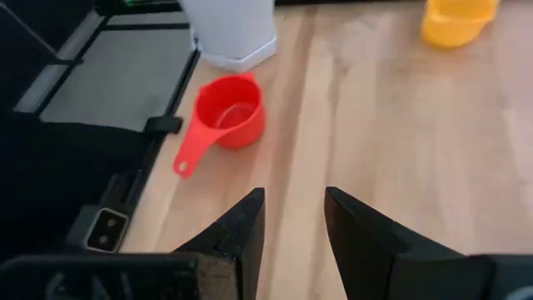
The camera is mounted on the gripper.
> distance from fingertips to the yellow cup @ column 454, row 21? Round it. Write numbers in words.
Thirty-five centimetres
